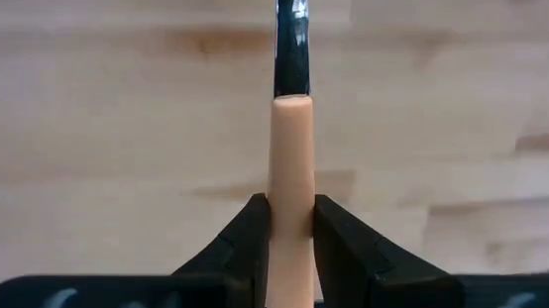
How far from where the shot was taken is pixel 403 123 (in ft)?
0.729

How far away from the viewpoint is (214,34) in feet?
0.573

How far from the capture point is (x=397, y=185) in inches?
9.71

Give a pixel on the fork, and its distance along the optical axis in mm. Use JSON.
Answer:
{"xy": [290, 123], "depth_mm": 91}

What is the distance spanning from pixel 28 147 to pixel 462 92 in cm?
27.7

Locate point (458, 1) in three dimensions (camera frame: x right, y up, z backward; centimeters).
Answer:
(10.8, 9.0, -19.1)

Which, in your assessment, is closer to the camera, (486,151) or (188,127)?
(188,127)

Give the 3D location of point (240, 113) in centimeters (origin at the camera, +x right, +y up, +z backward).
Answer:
(-2.1, 2.5, -19.8)

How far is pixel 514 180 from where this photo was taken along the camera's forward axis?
0.873 feet

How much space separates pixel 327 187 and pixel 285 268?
0.449ft

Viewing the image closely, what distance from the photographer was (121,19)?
0.162 metres

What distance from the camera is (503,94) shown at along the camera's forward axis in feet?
0.742

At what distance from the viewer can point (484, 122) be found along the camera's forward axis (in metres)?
0.233

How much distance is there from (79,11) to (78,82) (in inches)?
1.47

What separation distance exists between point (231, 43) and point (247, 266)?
0.477ft

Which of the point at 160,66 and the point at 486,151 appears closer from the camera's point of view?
the point at 160,66

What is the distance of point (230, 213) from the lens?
0.755 feet

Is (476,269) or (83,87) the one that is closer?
(83,87)
